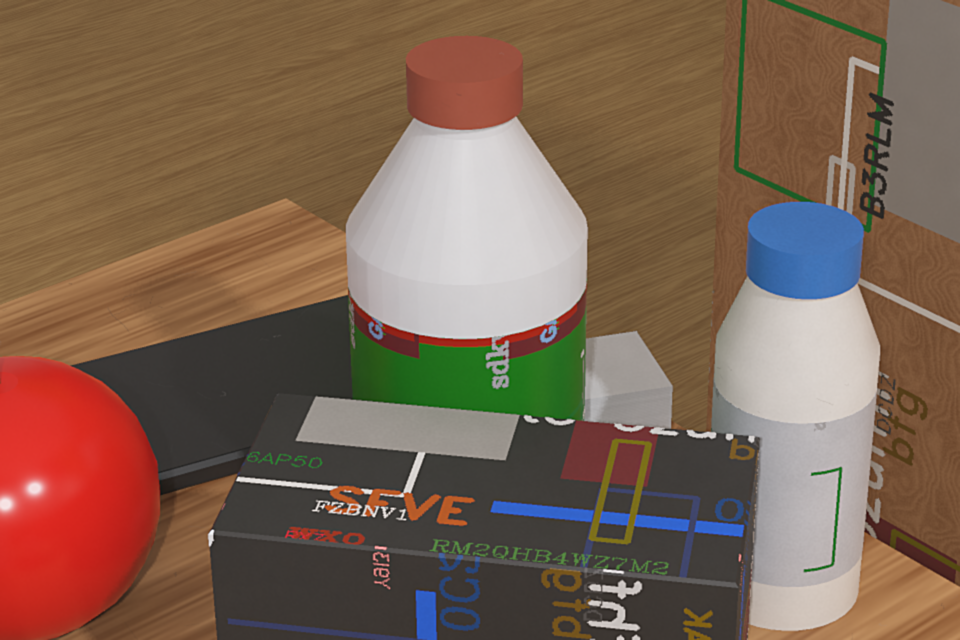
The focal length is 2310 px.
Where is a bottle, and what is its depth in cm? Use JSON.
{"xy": [802, 408], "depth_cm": 60.5}
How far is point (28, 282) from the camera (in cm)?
251.9
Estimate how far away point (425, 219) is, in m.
0.589
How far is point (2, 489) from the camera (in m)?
0.595
